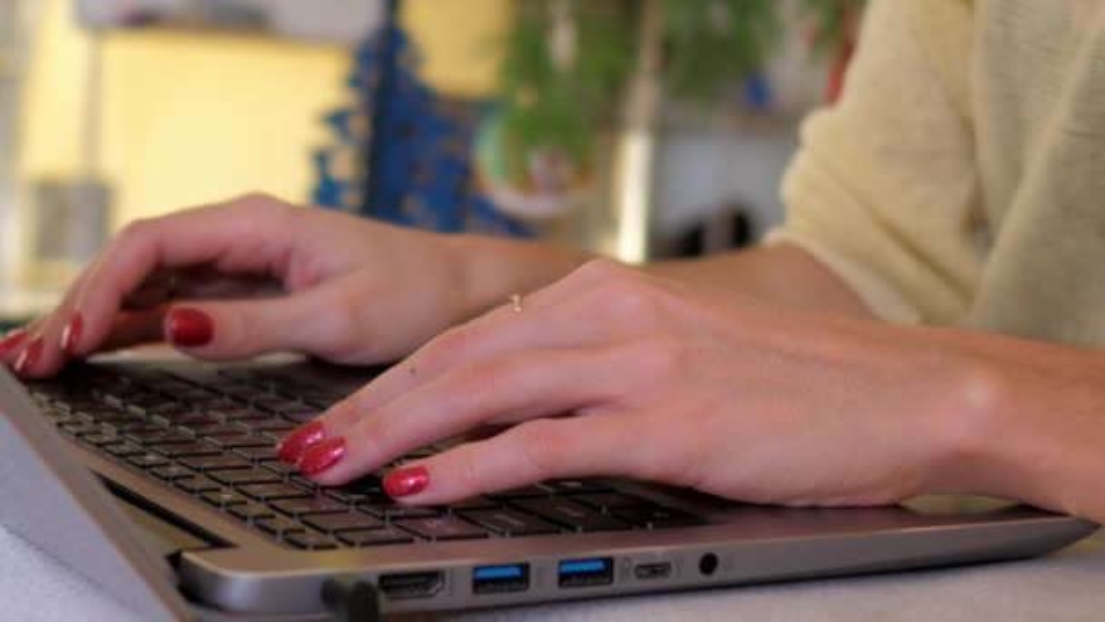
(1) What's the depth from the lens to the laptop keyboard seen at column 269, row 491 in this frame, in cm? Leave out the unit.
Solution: 56.8
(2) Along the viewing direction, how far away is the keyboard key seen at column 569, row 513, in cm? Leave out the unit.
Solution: 56.6
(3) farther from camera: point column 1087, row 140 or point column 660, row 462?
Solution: point column 1087, row 140
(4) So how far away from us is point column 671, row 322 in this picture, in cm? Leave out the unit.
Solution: 61.2
